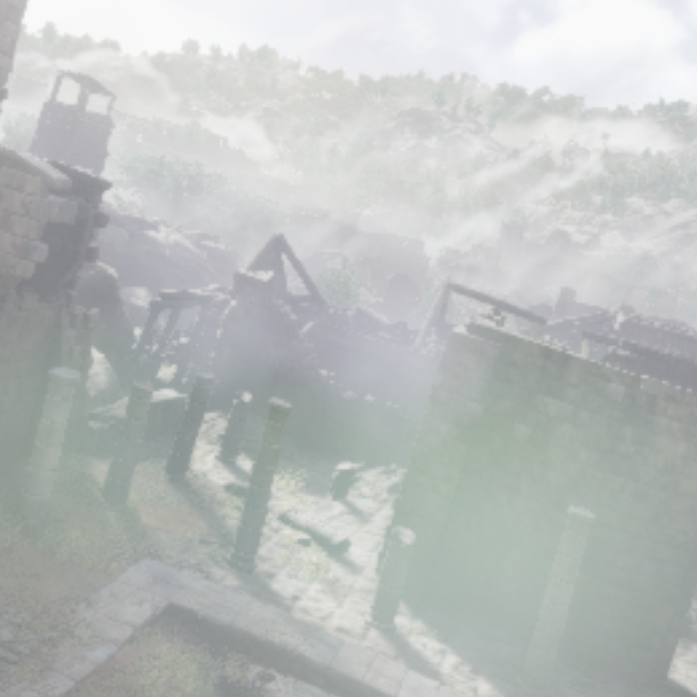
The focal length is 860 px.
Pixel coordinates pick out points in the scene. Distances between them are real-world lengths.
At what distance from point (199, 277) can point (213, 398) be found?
25.8 metres

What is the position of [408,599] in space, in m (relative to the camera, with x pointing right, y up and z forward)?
(1.49, -5.98, 21.72)

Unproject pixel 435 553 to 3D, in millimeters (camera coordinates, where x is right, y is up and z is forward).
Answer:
(2207, -5034, 22287)

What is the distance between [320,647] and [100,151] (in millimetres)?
50337

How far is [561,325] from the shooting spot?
188 feet

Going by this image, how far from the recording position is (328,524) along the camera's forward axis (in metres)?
25.1

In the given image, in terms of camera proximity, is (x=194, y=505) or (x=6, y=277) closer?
(x=6, y=277)

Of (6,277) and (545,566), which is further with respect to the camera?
(545,566)

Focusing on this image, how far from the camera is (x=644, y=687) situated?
20.8m

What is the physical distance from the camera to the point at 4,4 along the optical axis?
2195 centimetres

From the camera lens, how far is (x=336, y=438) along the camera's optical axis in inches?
1292

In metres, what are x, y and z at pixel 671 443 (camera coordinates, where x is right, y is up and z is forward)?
(7.62, -2.15, 20.56)

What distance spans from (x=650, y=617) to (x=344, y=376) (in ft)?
65.6

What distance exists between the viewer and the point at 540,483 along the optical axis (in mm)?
21370

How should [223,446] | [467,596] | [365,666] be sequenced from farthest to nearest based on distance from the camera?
[223,446] → [467,596] → [365,666]

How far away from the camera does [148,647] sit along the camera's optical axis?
53.4 ft

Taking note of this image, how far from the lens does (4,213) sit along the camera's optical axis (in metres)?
17.4

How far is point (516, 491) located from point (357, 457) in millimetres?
11798

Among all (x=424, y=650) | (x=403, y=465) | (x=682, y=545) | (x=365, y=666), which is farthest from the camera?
(x=403, y=465)

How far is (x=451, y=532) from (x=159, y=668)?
8.97 m

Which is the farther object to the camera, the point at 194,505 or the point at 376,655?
the point at 194,505

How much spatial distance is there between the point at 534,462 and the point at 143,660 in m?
10.2

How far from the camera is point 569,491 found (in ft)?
69.6
